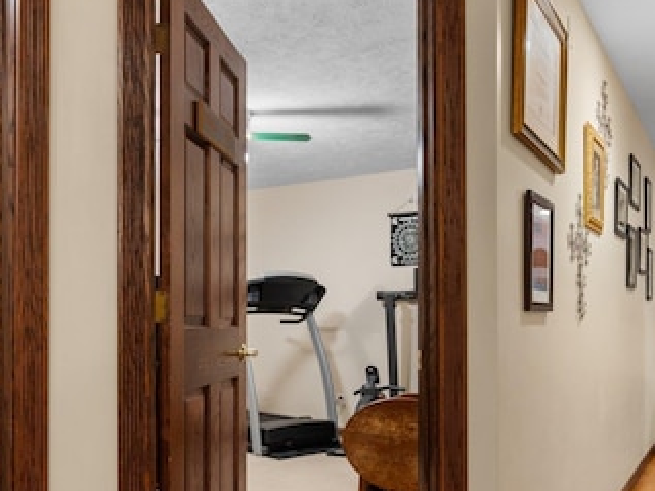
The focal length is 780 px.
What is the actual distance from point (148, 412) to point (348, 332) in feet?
17.1

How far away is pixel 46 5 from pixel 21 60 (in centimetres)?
15

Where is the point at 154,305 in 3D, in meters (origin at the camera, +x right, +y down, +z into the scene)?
(-0.44, 0.15, 1.95)

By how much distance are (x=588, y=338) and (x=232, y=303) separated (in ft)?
5.51

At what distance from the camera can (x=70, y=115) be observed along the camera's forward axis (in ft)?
6.04

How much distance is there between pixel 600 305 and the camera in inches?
151

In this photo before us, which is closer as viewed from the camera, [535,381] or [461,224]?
[461,224]

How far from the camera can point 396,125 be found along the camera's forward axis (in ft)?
17.9

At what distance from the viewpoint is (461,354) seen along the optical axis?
2.08m

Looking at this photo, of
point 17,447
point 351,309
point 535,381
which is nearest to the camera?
point 17,447

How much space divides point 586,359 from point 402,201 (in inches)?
139

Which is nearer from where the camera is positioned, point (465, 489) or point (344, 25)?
point (465, 489)

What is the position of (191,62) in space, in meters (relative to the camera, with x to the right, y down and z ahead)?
(-0.40, -0.53, 2.31)

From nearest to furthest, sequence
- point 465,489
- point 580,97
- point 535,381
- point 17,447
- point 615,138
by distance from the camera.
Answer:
point 17,447 < point 465,489 < point 535,381 < point 580,97 < point 615,138

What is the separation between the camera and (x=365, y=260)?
701 cm

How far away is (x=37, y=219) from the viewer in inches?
69.4

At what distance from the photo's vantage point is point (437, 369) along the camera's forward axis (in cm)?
207

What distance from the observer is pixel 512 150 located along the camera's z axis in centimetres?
237

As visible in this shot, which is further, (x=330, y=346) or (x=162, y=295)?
(x=330, y=346)

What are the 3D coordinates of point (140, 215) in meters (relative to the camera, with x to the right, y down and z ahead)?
(-0.45, -0.07, 1.88)

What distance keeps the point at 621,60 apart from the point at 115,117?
10.5 ft

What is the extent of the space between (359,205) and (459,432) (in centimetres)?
509

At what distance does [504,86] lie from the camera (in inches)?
90.9
